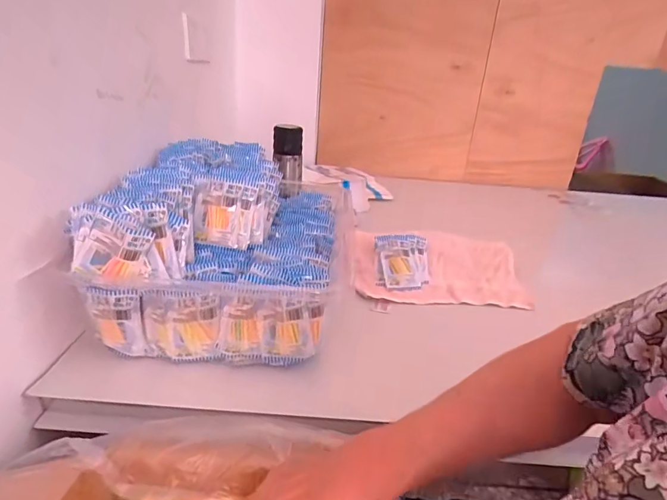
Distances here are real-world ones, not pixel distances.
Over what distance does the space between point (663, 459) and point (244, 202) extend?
53.3 cm

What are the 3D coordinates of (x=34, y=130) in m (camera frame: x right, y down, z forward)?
(-0.651, -0.260, 0.915)

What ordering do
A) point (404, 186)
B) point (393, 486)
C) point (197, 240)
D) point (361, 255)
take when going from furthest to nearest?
1. point (404, 186)
2. point (361, 255)
3. point (197, 240)
4. point (393, 486)

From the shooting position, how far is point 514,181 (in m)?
1.576

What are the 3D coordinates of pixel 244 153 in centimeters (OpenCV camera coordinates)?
(-16.2, -17.5, 76.5)

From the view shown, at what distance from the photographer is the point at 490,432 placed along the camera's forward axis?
0.314 m

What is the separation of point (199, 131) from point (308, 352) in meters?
1.174

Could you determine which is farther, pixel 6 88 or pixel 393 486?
pixel 6 88

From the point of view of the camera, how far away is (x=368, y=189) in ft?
4.145

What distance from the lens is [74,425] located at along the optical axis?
0.491m

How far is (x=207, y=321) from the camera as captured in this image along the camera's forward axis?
19.63 inches

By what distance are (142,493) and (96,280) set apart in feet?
0.718

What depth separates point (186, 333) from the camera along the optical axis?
1.649ft

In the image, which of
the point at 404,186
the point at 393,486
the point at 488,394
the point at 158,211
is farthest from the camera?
the point at 404,186

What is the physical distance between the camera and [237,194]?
1.974 feet

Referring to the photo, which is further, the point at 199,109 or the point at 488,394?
the point at 199,109

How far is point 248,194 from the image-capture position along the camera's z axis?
1.985ft

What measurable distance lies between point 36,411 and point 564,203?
4.995ft

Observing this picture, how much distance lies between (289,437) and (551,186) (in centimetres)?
151.8

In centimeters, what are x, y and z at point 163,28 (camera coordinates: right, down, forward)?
(-41.7, -54.4, 103.0)

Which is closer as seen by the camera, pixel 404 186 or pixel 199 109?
pixel 199 109

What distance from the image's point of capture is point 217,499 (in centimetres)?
38.1

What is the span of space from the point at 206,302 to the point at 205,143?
39.5cm
